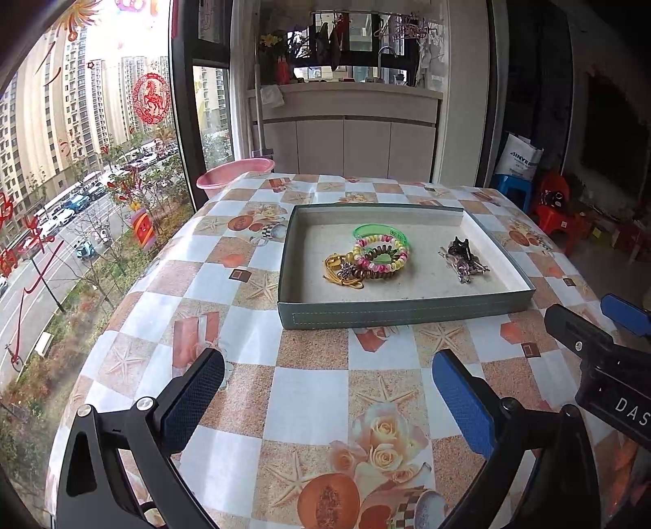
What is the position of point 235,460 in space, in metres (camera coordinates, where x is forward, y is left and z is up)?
(0.139, 0.068, -0.133)

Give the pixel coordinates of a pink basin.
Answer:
(236,171)

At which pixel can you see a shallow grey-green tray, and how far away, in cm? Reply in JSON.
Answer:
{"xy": [391, 315], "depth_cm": 22.8}

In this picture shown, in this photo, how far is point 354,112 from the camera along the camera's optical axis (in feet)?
4.085

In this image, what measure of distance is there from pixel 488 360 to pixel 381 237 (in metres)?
0.195

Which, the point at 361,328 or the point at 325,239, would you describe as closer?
the point at 361,328

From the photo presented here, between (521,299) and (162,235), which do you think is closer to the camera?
(521,299)

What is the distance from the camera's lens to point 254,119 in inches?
50.91

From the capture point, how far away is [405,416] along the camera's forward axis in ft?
0.550

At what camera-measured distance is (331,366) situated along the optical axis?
207 mm

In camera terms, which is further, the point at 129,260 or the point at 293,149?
the point at 293,149

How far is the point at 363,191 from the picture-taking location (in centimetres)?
50.3

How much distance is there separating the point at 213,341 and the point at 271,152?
145.0 cm

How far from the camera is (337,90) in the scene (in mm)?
1156

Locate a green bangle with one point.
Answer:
(381,232)

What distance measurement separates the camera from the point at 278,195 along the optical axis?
483mm

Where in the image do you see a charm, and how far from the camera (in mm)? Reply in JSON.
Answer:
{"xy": [342, 271], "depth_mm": 287}

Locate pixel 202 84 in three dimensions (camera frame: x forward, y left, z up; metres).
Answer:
(0.928, 0.680, 1.052)

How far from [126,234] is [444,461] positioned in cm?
107.2

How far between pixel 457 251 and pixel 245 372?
287 mm

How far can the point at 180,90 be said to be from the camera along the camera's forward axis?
2.544ft
